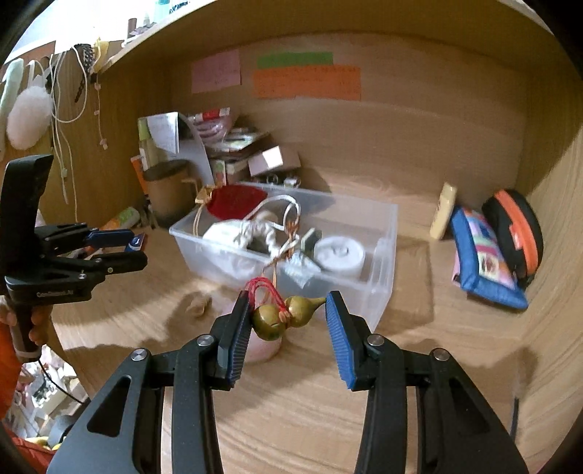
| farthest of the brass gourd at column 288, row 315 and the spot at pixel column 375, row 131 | The spot at pixel column 375, row 131 |
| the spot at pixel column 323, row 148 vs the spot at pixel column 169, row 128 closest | The spot at pixel column 169, row 128 |
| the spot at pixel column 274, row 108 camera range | 38.1 centimeters |
